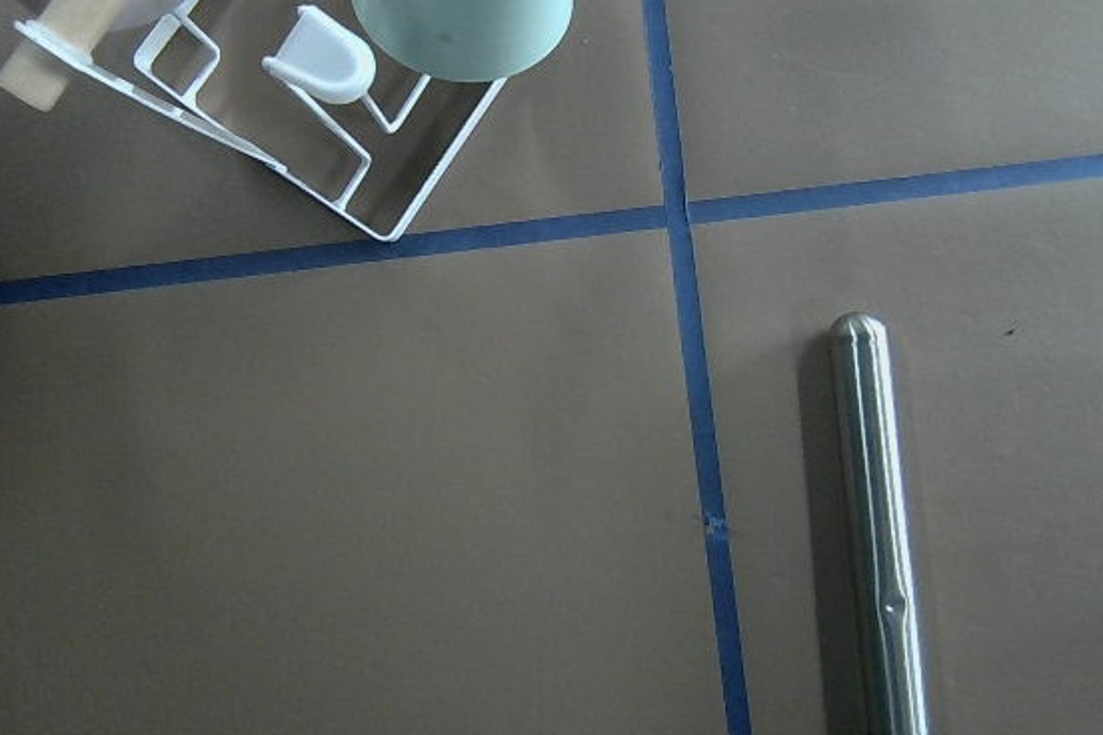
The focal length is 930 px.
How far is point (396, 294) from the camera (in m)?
0.393
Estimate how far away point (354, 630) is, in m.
0.389
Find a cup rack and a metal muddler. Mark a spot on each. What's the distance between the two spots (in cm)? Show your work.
Cup rack: at (368, 158), depth ≈ 38.0 cm
Metal muddler: at (862, 350), depth ≈ 37.8 cm
Difference in the image plane ≈ 21.6 cm
Depth difference = 38.0 - 37.8 = 0.2 cm
Total distance = √(difference in the image plane² + depth difference²) = √(21.6² + 0.2²) = 21.6 cm
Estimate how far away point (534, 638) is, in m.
0.391
